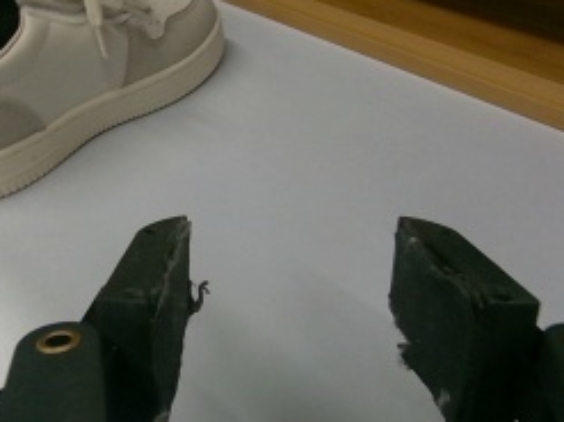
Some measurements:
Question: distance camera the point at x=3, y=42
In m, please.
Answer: 0.198 metres

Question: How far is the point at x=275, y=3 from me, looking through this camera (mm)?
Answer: 297 millimetres

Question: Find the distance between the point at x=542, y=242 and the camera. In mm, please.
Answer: 188 millimetres

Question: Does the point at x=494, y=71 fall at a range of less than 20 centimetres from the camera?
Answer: no

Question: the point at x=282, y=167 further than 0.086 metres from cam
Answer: yes

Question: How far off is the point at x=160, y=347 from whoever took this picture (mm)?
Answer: 73 millimetres

